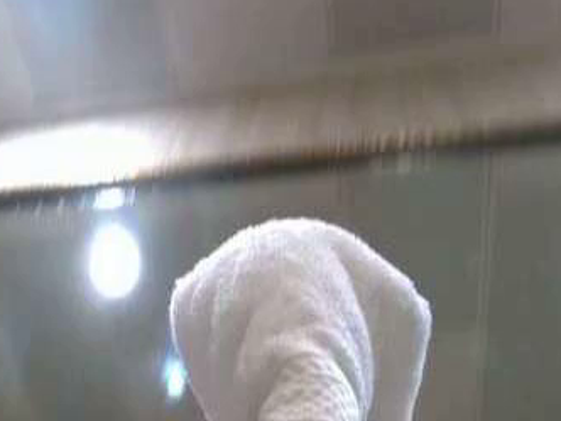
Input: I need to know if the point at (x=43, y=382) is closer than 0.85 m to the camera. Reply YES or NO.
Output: NO
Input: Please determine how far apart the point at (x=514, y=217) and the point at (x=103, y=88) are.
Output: approx. 0.812 m
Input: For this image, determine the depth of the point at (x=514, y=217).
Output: approx. 1.077 m
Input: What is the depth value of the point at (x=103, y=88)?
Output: approx. 1.065 m
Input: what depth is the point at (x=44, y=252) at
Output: approx. 1.248 m
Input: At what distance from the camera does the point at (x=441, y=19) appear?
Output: approx. 0.937 m
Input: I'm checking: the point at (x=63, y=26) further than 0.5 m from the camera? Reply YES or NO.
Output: YES
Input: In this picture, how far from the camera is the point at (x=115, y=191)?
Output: approx. 0.828 m
